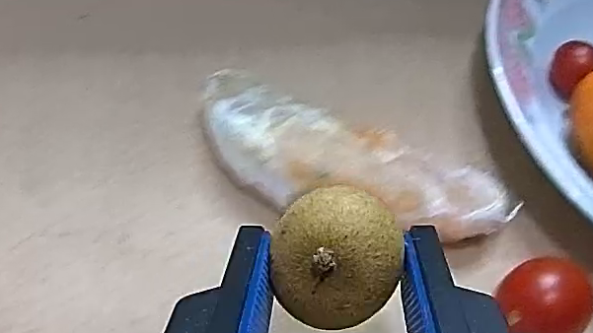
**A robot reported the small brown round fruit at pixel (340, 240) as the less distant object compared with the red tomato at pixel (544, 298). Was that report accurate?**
yes

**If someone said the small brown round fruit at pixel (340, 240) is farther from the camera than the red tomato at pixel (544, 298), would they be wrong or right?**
wrong

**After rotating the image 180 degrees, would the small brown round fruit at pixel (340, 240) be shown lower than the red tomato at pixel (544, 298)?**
yes

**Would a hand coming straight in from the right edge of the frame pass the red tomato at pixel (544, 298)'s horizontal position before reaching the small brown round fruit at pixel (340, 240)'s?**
yes

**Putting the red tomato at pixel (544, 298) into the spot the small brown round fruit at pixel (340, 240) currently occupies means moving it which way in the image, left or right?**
left

